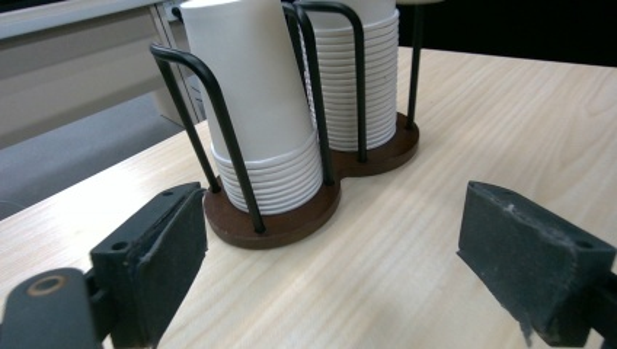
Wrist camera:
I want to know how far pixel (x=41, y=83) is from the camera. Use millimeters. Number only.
1168
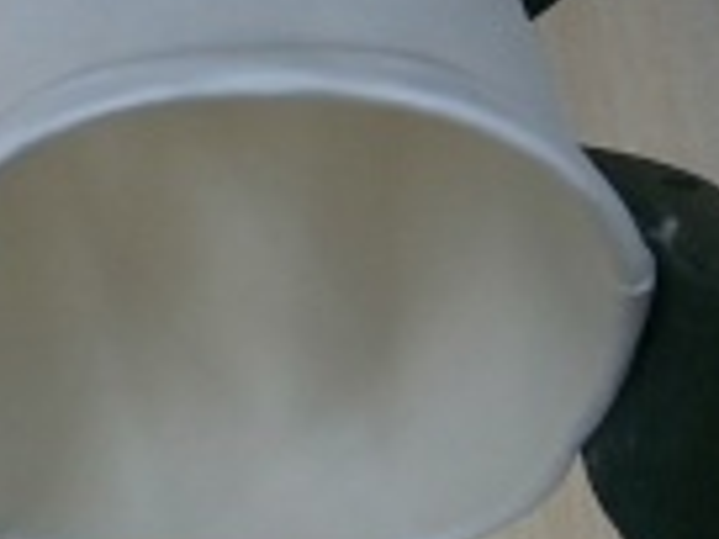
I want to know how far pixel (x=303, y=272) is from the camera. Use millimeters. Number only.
92
